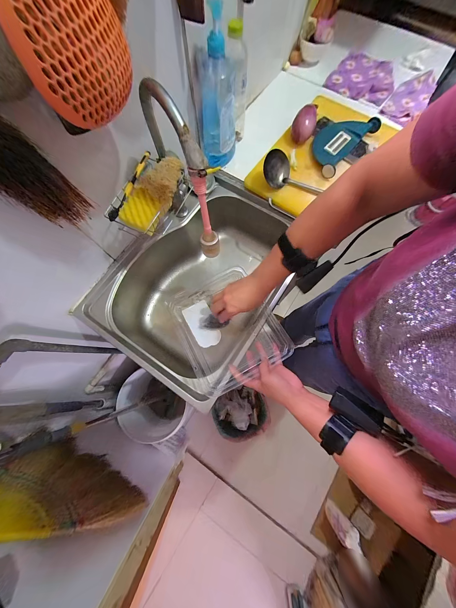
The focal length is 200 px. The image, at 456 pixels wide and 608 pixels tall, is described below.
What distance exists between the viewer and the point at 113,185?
0.42 m

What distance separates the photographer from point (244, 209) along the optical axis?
25.84 inches

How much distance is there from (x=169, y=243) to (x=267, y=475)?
5.657ft

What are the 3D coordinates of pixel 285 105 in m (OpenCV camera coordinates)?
(0.221, -0.759, 0.761)

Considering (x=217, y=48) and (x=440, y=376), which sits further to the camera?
(x=217, y=48)

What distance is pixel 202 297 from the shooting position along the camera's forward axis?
512 mm

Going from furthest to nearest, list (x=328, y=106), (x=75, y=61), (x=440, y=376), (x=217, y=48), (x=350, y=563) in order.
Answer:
(x=350, y=563) → (x=328, y=106) → (x=217, y=48) → (x=75, y=61) → (x=440, y=376)

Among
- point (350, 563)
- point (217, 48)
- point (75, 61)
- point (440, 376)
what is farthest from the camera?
point (350, 563)

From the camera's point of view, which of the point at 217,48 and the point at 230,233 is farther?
the point at 230,233

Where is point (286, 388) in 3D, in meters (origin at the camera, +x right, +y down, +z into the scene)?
(0.110, 0.160, 0.376)

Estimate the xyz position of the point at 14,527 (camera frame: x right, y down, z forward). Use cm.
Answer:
(-42.3, 44.3, 39.4)

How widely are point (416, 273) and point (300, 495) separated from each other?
1808 millimetres

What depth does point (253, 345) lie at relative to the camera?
1.561 ft

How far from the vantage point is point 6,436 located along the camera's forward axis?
0.55 meters

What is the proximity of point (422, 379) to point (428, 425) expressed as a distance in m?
0.04

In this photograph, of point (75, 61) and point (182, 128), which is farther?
point (182, 128)

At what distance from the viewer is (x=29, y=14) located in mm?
187

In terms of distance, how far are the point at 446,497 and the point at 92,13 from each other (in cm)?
63.7

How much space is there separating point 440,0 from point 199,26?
1.13 metres

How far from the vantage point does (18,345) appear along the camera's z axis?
0.40 metres

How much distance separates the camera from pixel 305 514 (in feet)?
4.20

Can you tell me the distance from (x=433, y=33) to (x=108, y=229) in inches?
59.34

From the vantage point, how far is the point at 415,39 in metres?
0.84
